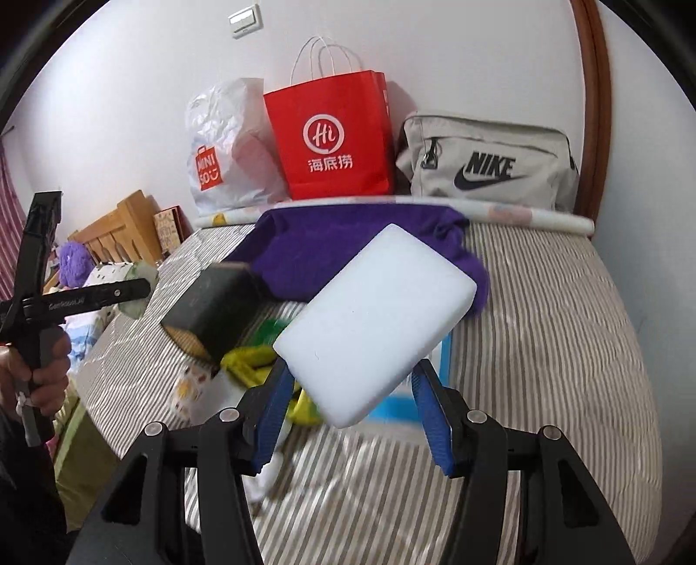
The purple cloth near x=296, y=250 sits 0.431 metres from the camera.
Along the camera's viewing axis, the white sponge block is 0.106 metres out.
Physically, the white sponge block is about 0.080 metres in length.
